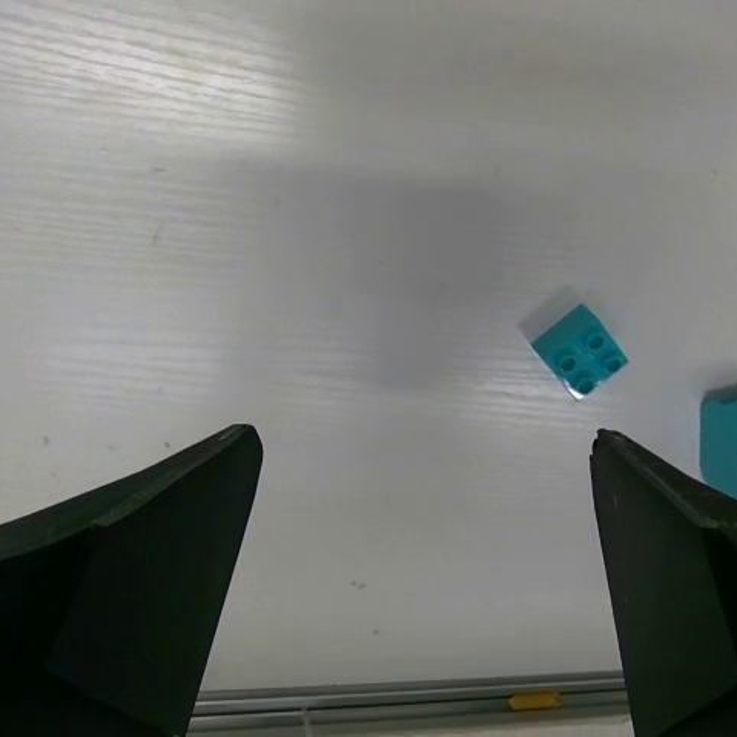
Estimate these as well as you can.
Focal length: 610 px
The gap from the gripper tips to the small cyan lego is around 14.6 cm.
